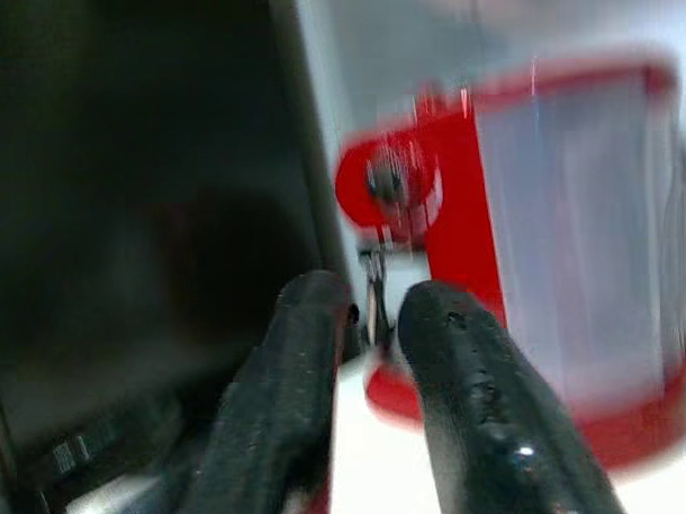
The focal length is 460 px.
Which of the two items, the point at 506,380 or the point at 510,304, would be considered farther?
the point at 510,304

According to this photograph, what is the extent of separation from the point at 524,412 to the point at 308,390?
0.093ft

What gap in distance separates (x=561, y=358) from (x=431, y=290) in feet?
0.84

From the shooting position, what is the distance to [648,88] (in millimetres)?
287

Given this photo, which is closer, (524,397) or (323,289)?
(524,397)

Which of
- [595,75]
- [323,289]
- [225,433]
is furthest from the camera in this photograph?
[595,75]

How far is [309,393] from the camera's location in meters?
0.06

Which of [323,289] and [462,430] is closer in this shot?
[462,430]

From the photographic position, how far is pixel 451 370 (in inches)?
2.64

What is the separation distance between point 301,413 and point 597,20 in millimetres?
505

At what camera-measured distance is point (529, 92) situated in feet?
0.91

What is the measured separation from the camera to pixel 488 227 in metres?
0.32

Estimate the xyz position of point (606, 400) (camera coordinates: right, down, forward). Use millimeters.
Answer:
(174, 95, 303)

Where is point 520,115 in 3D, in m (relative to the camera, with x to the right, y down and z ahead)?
(0.110, -0.088, 0.283)

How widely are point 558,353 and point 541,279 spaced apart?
0.167ft

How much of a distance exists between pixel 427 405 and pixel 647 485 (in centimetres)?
33.0

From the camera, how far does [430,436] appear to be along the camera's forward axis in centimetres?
7.8

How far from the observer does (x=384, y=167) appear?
0.37m

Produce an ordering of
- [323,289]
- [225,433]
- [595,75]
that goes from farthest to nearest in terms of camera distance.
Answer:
1. [595,75]
2. [323,289]
3. [225,433]

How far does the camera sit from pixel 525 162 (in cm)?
29.0

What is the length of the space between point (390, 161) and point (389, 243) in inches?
2.83

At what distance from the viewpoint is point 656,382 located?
31.2 cm

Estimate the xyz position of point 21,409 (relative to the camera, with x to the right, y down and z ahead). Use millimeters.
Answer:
(-345, 165, 492)
